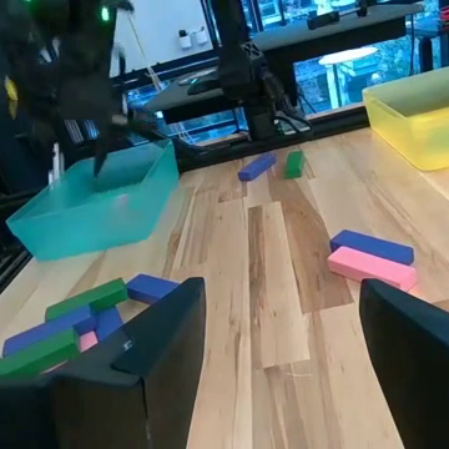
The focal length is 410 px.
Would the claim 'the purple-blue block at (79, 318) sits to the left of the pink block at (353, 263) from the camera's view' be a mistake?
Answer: No
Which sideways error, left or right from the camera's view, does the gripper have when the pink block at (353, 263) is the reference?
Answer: Left
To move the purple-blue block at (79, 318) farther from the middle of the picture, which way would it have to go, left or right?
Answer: Left
